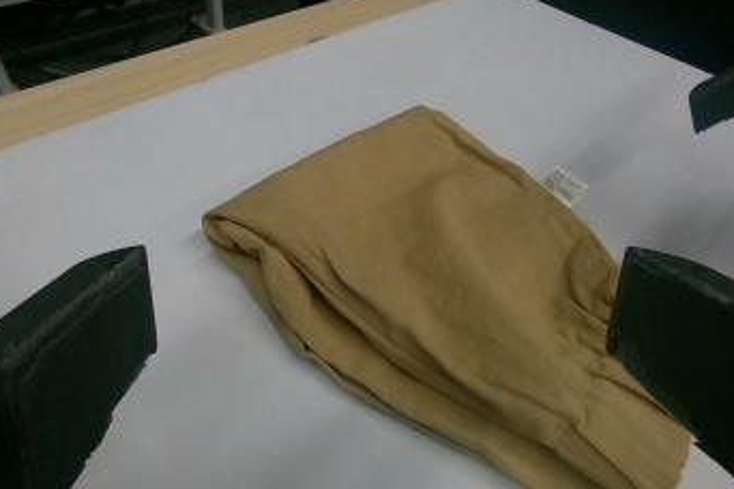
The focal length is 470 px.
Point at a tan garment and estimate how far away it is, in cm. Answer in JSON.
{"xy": [428, 275], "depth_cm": 22.3}
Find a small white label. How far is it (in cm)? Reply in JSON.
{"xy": [567, 187], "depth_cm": 27.0}
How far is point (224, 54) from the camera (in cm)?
42.9
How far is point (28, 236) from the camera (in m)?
0.247
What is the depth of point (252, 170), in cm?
29.8
